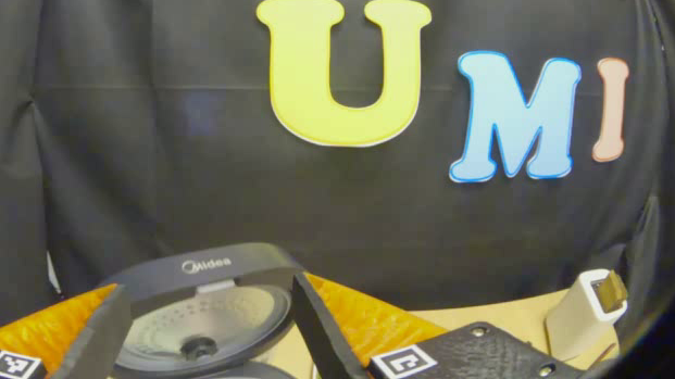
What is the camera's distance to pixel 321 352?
0.370 ft

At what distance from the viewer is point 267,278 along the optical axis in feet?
0.928

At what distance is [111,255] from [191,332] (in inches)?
21.26

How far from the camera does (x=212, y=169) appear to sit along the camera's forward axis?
0.690 m

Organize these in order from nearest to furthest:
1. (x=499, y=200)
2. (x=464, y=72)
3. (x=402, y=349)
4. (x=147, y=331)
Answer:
(x=402, y=349), (x=147, y=331), (x=464, y=72), (x=499, y=200)

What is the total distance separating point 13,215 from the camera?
0.514 meters

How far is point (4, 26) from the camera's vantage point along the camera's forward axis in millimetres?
390

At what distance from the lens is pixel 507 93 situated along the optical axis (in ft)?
2.295

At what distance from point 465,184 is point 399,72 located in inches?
12.58

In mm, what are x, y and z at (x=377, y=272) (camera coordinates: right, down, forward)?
(109, 226, 827)

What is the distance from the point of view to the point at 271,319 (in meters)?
0.395

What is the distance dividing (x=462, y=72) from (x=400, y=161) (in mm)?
249

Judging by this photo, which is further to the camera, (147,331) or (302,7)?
(302,7)

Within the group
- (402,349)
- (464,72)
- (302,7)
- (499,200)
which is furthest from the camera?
(499,200)

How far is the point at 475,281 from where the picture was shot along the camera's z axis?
88.2cm

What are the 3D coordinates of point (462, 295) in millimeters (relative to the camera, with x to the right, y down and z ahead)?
(374, 345, 896)

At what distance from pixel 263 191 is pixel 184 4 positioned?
47.7 centimetres

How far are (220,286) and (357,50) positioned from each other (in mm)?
559

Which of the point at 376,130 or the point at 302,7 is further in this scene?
the point at 376,130

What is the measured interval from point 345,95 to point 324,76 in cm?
5.8

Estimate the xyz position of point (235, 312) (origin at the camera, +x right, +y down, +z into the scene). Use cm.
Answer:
(-9.8, 15.7, 35.2)

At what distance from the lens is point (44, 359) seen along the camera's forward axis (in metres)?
0.063

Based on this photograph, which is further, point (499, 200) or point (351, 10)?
point (499, 200)
